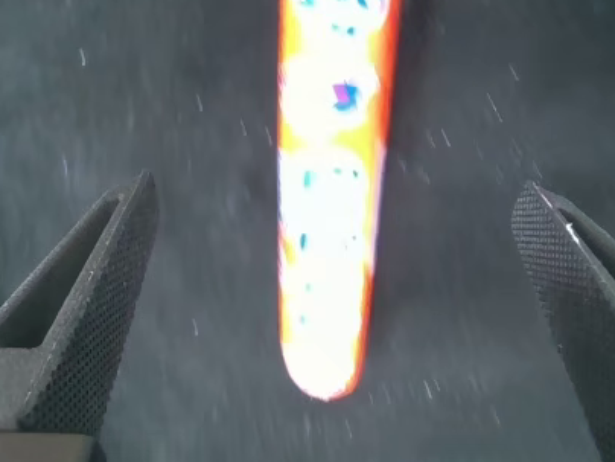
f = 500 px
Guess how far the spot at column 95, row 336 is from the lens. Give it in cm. 8.9
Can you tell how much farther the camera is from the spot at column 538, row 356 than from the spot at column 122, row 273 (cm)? 8.1
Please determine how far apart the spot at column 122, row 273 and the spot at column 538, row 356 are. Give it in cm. 15.2
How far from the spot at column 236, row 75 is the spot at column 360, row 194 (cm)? 4.9
